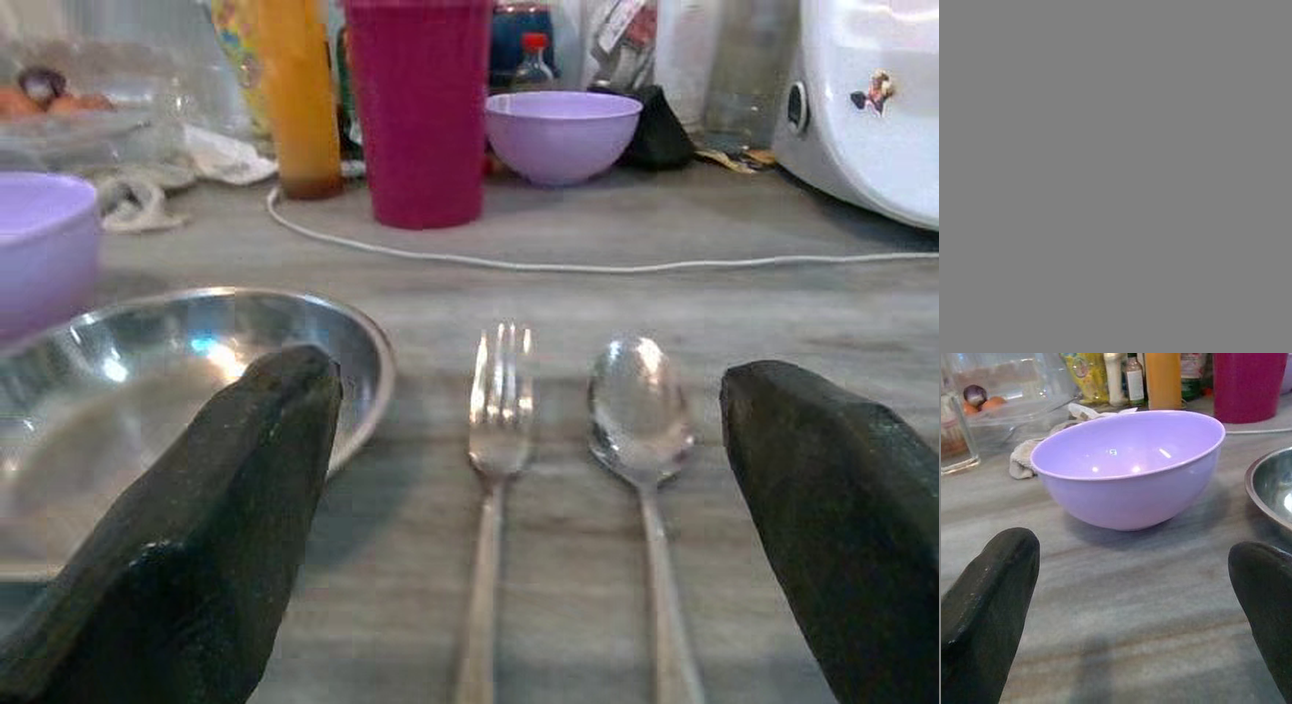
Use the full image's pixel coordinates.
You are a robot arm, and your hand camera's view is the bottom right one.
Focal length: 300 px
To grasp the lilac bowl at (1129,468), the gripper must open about 11 cm.
